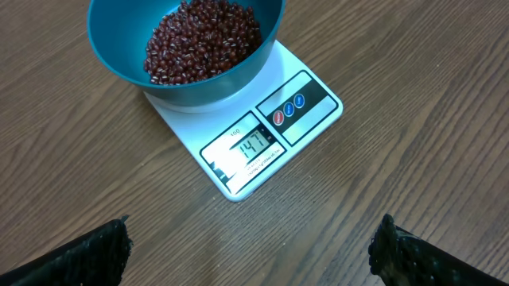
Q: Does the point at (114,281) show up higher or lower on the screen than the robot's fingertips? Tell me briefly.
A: In the 2D image, the point at (114,281) appears lower than the robot's fingertips.
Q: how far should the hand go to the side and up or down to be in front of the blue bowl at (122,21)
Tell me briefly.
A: Approximately 12.9 centimetres left and 7.0 centimetres up.
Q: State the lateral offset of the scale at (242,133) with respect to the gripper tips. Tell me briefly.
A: Best guess: 1.2 centimetres left.
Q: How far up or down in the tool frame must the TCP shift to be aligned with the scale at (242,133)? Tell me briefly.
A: The gripper should go 3.2 centimetres down.
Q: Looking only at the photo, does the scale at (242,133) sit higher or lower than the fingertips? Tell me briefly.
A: In the photo, the scale at (242,133) appears higher than the fingertips.
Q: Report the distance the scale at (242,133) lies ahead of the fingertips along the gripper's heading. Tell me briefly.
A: 16.5 centimetres or so.
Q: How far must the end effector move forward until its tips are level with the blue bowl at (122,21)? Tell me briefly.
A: Estimated 20.5 centimetres.
